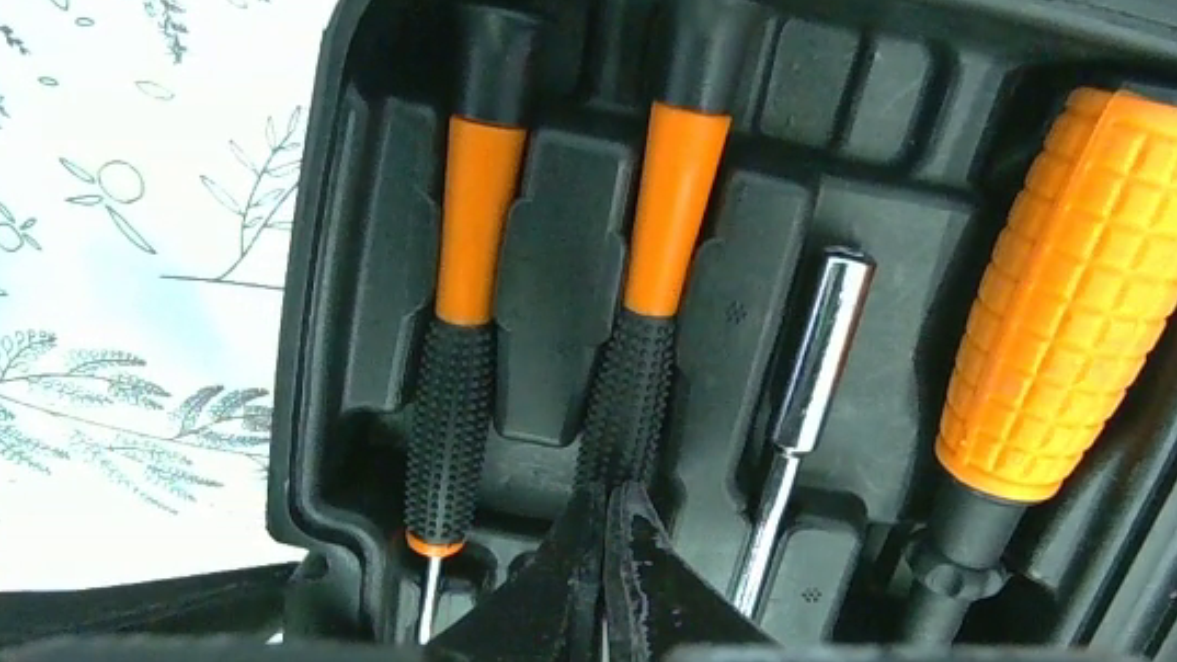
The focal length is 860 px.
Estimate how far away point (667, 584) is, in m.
0.096
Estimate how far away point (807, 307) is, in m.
0.135
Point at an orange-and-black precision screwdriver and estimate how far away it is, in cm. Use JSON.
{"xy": [454, 373], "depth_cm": 13.9}
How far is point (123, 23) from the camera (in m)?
0.145
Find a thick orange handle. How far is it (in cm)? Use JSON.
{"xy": [1116, 209], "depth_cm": 11.6}
